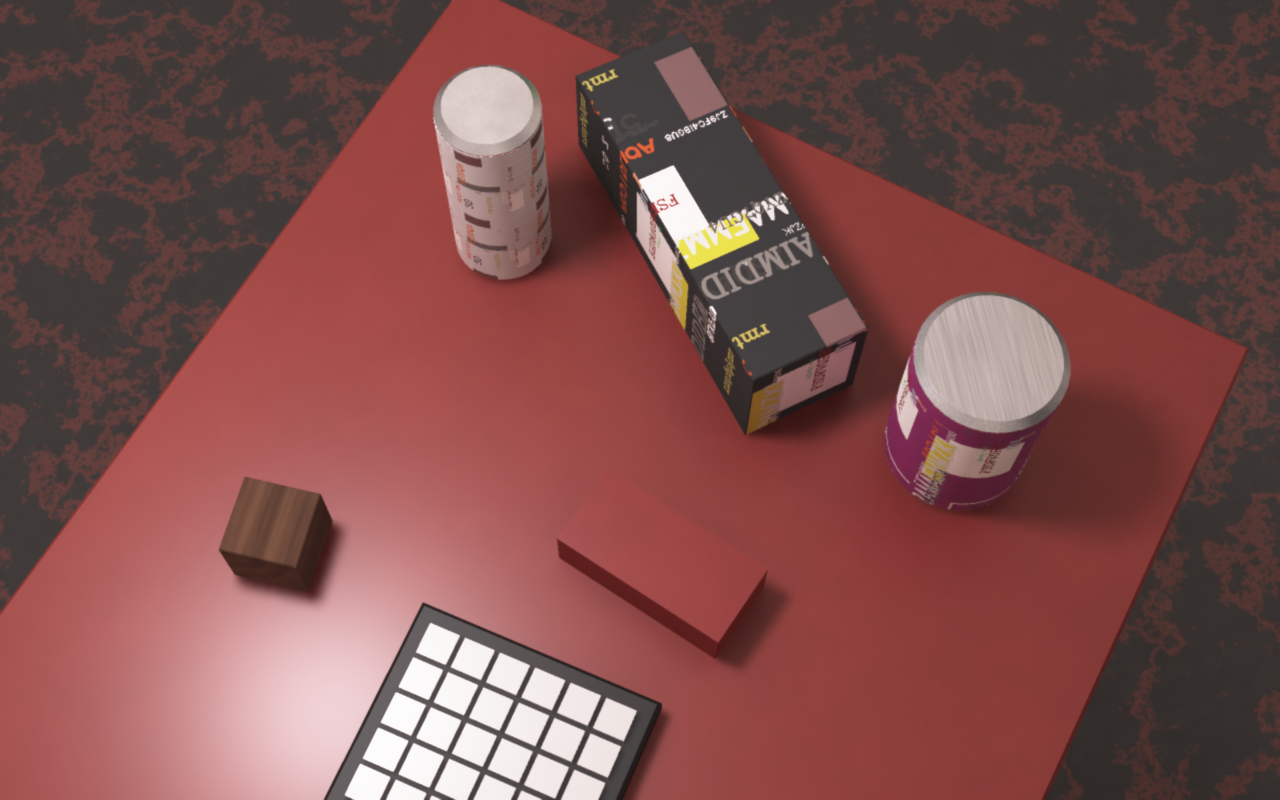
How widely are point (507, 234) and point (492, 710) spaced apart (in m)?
0.25

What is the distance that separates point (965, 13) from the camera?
2.00m

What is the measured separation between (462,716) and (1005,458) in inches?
11.45

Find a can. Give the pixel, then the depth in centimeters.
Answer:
(495,170), 84.3 centimeters

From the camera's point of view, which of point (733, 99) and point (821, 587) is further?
point (733, 99)

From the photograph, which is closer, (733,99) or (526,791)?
(526,791)

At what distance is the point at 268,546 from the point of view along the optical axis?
2.765 feet

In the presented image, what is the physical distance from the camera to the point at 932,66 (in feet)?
6.47

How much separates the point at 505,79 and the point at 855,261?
0.23m

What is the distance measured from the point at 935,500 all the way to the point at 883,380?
0.08m

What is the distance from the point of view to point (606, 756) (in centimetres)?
82.4

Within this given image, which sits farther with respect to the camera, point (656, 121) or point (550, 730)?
point (656, 121)

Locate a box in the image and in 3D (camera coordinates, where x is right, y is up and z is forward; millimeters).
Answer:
(718,233), at (40, 85, 884)

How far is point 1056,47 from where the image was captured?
78.18 inches

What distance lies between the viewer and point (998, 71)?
197.1cm

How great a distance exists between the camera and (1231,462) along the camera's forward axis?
1.77 m

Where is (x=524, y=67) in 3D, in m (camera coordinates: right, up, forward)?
(-0.068, 0.195, 1.008)

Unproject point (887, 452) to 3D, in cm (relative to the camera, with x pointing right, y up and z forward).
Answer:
(12.9, -2.7, 89.9)

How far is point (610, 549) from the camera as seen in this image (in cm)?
85.5
